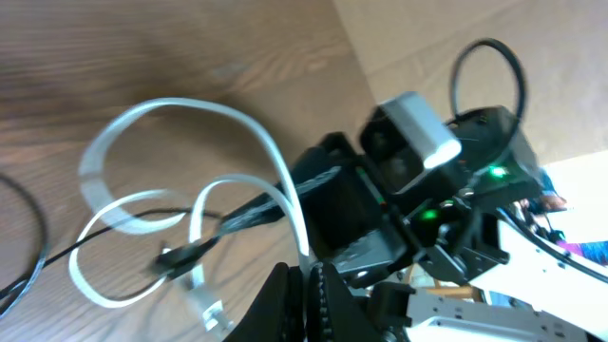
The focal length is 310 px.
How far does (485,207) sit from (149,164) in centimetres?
36.7

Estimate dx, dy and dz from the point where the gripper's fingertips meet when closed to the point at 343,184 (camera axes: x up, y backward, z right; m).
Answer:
(0.025, -0.097, 0.024)

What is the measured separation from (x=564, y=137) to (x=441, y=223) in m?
0.71

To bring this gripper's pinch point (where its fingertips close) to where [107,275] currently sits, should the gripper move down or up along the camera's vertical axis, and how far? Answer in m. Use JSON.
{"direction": "down", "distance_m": 0.076}

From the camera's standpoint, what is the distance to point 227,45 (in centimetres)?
52.8

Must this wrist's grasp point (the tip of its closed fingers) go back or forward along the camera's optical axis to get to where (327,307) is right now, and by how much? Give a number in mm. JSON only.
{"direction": "back", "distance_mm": 28}

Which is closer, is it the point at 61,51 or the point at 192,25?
the point at 61,51

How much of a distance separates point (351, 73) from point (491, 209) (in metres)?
0.69

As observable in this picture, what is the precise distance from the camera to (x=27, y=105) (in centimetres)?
30.5

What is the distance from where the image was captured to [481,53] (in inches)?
29.73

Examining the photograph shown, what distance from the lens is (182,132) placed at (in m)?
0.43

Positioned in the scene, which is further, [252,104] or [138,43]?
[252,104]

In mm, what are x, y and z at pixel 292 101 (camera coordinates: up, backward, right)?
(142, -627, -29)

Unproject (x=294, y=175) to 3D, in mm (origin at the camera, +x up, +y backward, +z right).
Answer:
(-2, -185, -7)

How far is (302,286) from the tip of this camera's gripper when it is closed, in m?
0.007

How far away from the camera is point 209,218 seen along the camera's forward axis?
0.43 metres

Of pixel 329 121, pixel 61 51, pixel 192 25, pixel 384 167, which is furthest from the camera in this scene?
pixel 329 121

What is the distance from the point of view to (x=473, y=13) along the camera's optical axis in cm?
73.1

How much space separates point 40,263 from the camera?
0.29m

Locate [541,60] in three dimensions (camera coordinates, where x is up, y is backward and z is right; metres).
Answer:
(0.256, -0.705, 0.541)

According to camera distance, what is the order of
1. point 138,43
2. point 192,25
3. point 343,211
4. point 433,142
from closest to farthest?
point 433,142 → point 343,211 → point 138,43 → point 192,25

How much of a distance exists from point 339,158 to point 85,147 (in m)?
0.29

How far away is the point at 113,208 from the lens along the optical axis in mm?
342

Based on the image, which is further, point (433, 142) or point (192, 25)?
point (192, 25)

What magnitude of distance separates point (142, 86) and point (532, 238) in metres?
0.47

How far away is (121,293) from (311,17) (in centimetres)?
70.0

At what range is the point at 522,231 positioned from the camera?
28.7 centimetres
